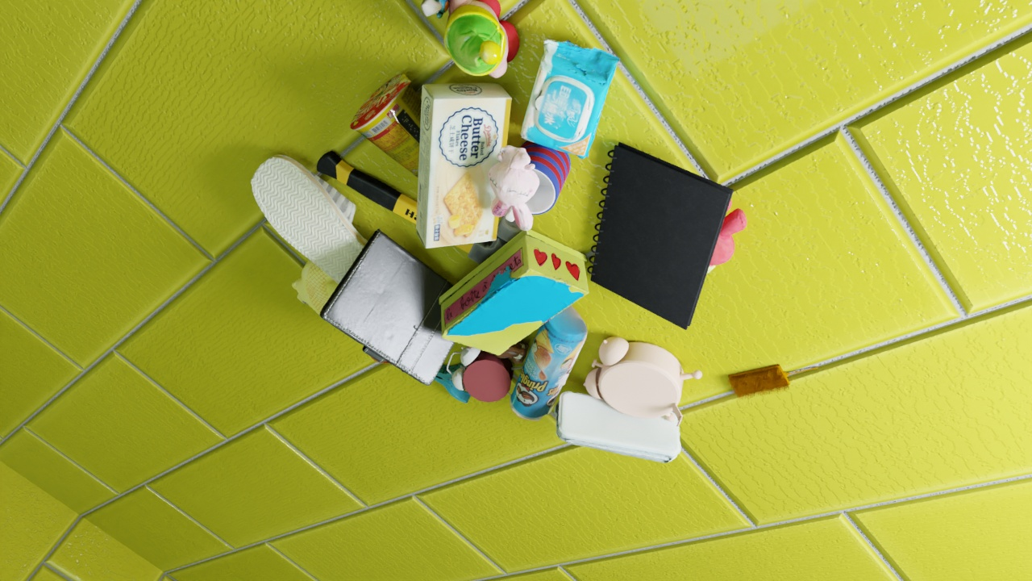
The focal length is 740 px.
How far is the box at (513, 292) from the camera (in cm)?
110.7
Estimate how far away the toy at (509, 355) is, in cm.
123.9
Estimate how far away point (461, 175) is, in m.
0.938
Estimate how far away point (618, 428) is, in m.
1.190
